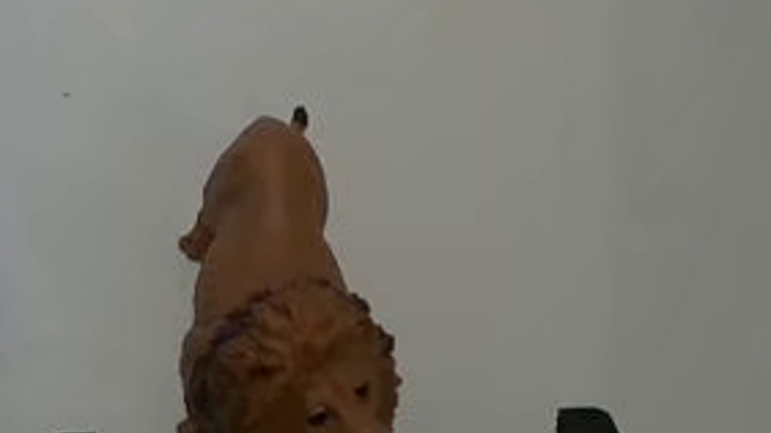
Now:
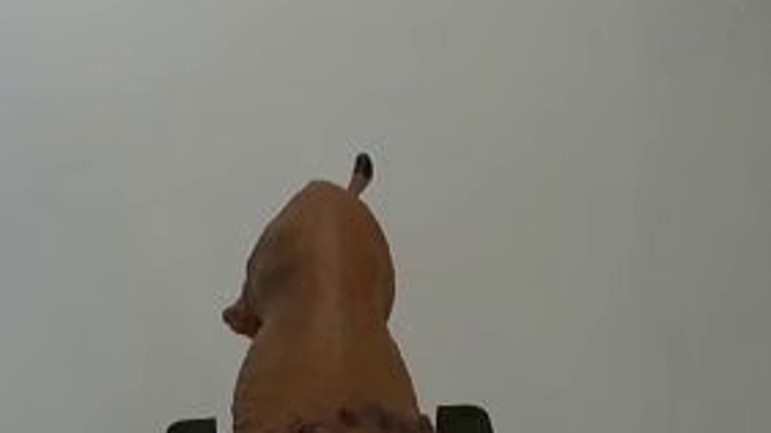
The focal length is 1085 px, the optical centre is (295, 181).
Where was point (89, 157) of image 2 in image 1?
out of view
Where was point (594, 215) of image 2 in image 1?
[574, 4]
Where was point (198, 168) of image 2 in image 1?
out of view
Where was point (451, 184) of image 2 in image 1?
out of view
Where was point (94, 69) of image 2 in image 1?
out of view
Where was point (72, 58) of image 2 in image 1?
out of view
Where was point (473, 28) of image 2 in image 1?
out of view
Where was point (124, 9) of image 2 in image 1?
out of view
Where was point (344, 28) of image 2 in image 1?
out of view
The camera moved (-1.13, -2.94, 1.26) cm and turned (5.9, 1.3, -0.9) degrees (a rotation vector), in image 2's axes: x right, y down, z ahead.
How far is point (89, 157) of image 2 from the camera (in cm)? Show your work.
In image 1: out of view, so can't triangulate
Estimated depth ≈ 30.1 cm
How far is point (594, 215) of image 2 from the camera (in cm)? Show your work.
In image 1: (574, 4)
Lens distortion: small
Corrected for the turn = (574, 4) rotated by (-5.9, -1.3, 0.9) degrees = (547, 122)
Disparity in y = 122 - 215 = -93 px
Pixels from centre = 122 - 181 = -59 px
Depth = (focal length × move down - pixels from centre × move ahead) / disparity = (1085 × (-2.94) - (-59) × 1.26) / (-93) = (-3189.9 - (-74.34)) / (-93) = -3115.56 / (-93) = 33.5 cm
